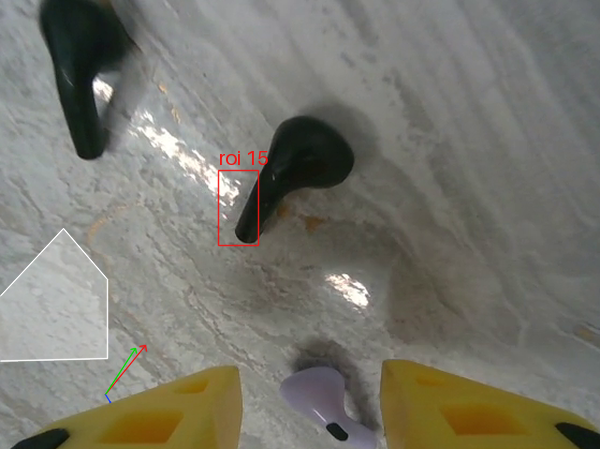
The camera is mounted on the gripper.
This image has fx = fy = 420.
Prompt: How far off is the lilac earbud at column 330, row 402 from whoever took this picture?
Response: Roughly 4.0 in

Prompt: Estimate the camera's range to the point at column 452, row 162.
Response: Roughly 3.3 in

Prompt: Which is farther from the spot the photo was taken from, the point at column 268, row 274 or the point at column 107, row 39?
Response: The point at column 268, row 274

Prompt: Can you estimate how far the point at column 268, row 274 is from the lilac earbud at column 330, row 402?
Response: Roughly 1.4 in

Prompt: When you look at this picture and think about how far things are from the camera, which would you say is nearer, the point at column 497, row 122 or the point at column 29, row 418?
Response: The point at column 497, row 122

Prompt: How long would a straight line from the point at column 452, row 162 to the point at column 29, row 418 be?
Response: Roughly 6.0 in

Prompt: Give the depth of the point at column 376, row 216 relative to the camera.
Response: Roughly 3.6 in

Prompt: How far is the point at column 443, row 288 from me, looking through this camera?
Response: Roughly 3.8 in

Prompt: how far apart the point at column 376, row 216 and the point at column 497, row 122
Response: Roughly 1.2 in

